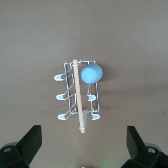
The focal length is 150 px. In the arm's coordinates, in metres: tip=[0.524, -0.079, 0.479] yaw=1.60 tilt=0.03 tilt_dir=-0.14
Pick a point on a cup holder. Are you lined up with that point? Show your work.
Cup holder: pixel (61, 77)
Where the gripper would land: (91, 80)
Offset right in the picture ≈ -0.099 m
Offset up in the picture ≈ 0.034 m
Picture right, in the arm's axes = (cos(yaw), sin(yaw)) = (cos(1.60), sin(1.60)) = (-0.029, 1.000)
Picture up, in the arm's axes = (-sin(yaw), cos(yaw)) = (-1.000, -0.029)
Move = offset right × picture right + offset up × picture up = -0.099 × (-0.029, 1.000) + 0.034 × (-1.000, -0.029) = (-0.031, -0.100) m
Goal = tip + move = (0.524, -0.079) + (-0.031, -0.100) = (0.493, -0.179) m
Distance to move = √((-0.031)² + (-0.100)²) = 0.105 m
Lined up (within 0.02 m)? 0.105 ≥ 0.02, so no
